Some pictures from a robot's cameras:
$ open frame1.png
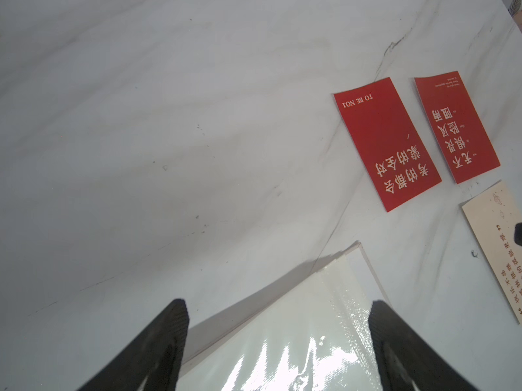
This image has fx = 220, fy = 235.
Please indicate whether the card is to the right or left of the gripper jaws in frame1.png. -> right
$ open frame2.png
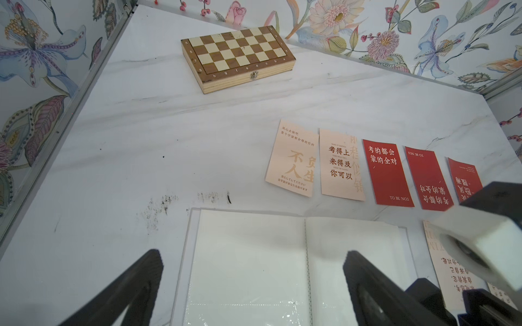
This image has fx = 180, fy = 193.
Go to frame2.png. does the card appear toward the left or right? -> right
